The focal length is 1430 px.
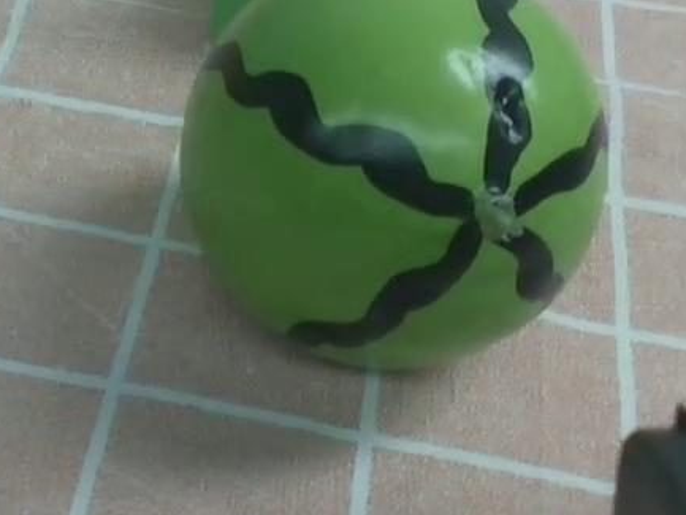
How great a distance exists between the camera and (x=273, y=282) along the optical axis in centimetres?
25.7

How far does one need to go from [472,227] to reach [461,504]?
5.6 cm

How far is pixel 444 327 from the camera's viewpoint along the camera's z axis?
0.255 metres

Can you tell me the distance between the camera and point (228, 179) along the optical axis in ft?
0.825

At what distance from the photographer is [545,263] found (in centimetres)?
25.1

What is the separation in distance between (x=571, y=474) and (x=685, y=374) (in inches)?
1.48

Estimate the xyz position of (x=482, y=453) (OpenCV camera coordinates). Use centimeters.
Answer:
(2.5, 3.6, 27.6)

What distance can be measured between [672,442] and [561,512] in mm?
154

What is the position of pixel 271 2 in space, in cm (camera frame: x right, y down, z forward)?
(-1.2, -4.5, 25.5)

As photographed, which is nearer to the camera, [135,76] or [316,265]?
[316,265]

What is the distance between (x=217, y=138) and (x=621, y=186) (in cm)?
11.9

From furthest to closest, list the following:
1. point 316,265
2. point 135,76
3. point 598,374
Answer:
point 135,76 → point 598,374 → point 316,265

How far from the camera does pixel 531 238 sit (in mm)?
246

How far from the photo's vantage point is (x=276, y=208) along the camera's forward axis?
245mm

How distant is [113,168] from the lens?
316 mm

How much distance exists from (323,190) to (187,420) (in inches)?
2.28

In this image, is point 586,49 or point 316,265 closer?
point 316,265

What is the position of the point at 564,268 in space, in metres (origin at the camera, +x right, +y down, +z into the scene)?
(0.038, 0.002, 0.258)

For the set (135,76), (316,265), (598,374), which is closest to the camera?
(316,265)

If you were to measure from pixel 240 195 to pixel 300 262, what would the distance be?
15 mm

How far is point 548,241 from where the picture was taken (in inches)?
9.82

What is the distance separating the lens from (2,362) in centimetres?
27.3
